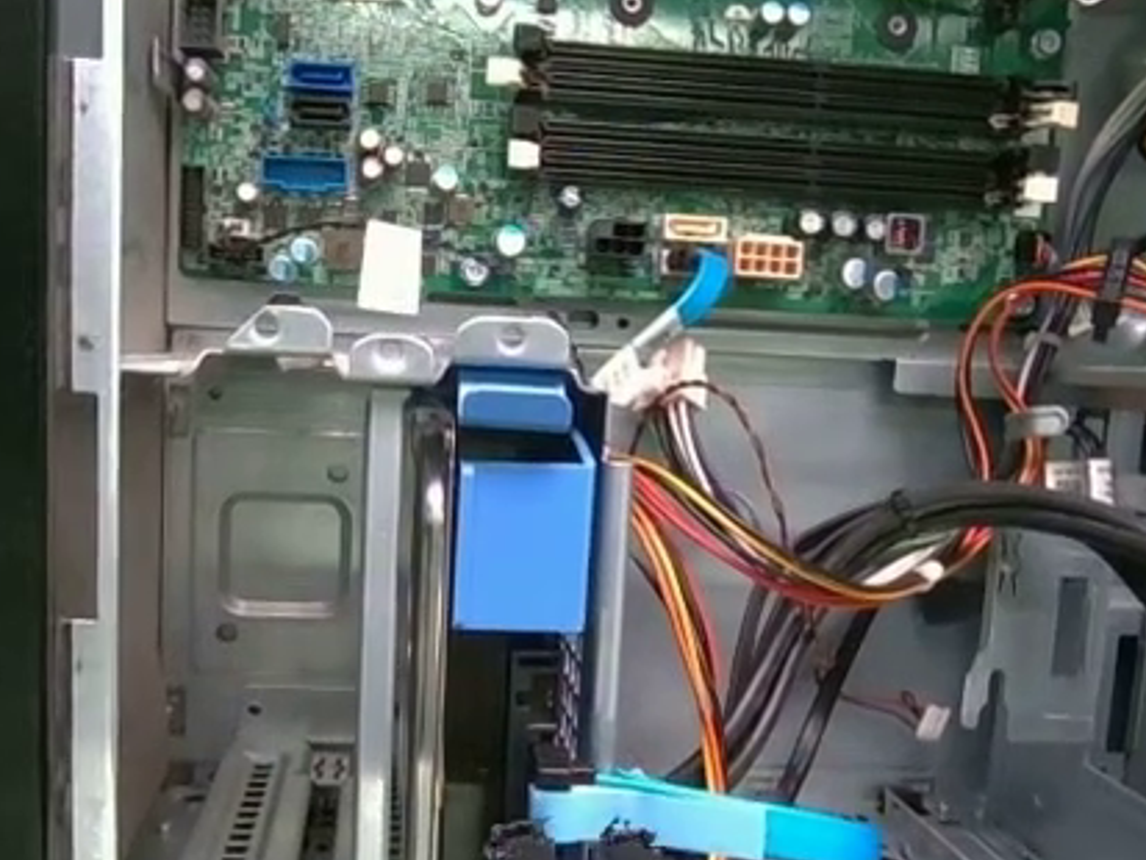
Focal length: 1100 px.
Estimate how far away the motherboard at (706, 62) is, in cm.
31.1
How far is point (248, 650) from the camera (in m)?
0.330
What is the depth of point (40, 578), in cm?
15.1
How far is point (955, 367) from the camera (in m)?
0.314
